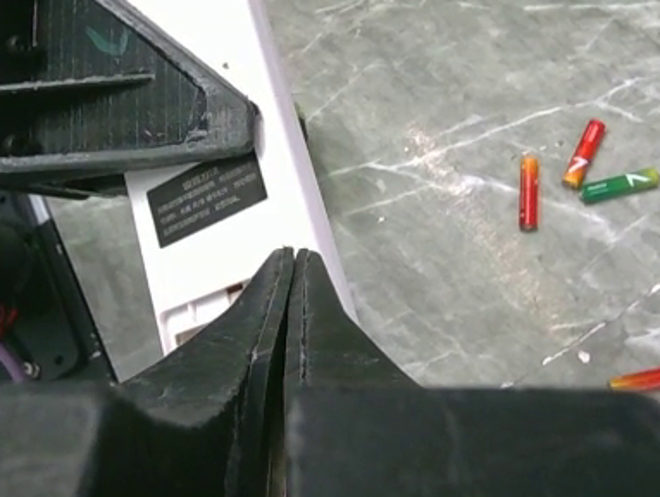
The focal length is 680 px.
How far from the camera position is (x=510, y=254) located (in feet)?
1.338

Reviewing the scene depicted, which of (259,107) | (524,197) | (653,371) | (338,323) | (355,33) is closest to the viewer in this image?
(338,323)

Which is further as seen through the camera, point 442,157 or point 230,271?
point 442,157

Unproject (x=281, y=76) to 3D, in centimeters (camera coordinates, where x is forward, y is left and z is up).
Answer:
(18.1, 1.3, 4.7)

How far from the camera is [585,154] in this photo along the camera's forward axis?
401 mm

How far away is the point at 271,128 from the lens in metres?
0.170

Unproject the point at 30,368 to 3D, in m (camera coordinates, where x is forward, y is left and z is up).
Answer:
(0.465, 0.204, -0.081)

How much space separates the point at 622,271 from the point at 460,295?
0.092 metres

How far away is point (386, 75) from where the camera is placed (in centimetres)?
46.2

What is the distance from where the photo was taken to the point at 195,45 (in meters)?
0.181

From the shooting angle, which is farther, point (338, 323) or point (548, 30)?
point (548, 30)

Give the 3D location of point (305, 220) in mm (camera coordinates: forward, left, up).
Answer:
(165, 6, 7)

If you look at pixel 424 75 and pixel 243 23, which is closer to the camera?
pixel 243 23

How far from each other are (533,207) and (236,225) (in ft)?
0.894

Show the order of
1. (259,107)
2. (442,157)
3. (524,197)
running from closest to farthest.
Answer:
(259,107) < (524,197) < (442,157)

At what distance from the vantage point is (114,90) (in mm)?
183

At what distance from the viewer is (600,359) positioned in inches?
14.96

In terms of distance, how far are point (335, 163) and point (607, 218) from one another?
0.569ft

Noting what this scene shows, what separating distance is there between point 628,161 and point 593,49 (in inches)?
3.13

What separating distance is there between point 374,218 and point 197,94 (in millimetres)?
273

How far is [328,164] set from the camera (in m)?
0.456

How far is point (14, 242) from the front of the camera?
47.4 centimetres

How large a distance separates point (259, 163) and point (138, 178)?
0.040 m
